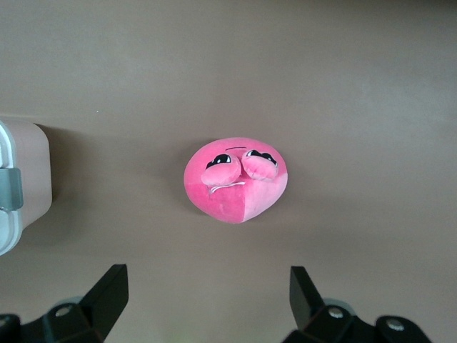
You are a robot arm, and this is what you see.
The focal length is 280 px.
Which side of the lid is the toy on in the image, left or right?
Answer:
right
Can you tell me whether moving the gripper 5 inches forward would bring its fingertips beyond the lid? Answer yes or no.
Answer:
no
